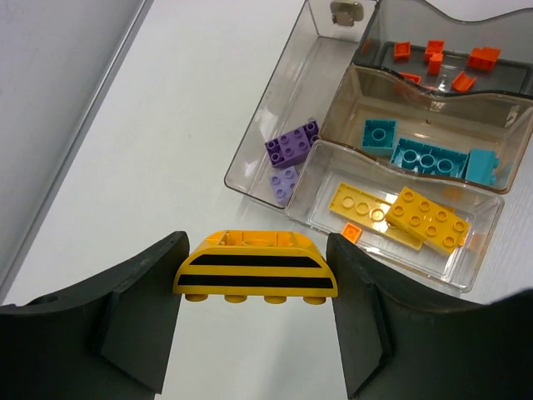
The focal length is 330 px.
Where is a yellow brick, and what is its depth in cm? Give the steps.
Location: (422, 218)
Endpoints: (395, 202), (463, 242)
Size in pixels = sqrt((463 - 395)**2 + (242 - 202)**2) = 79 px
Real size ~ 6.6 cm
Distance = focal length * real size / size in pixels = 330 * 6.6 / 79 = 27.6 cm
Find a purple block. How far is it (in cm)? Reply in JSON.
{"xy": [284, 181], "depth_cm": 35.2}
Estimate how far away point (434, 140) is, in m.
0.329
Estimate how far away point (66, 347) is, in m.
0.061
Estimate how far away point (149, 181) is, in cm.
44.0
